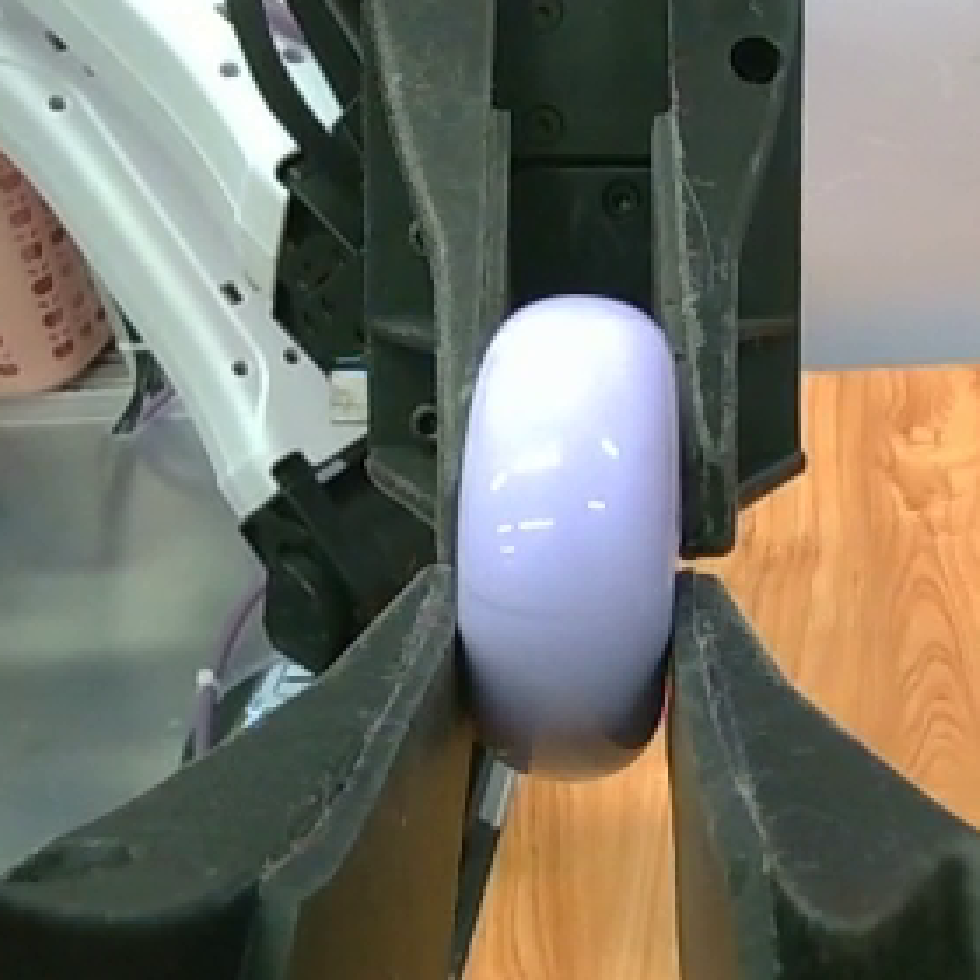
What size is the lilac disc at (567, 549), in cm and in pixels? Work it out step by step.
Physical size ≈ 4.5 cm
Endpoints: (558, 771), (579, 299)
Size in the image = √((579 - 558)² + (771 - 299)²) = 472 px
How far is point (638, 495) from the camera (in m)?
0.120
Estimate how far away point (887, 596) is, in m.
0.602
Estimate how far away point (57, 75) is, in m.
0.453
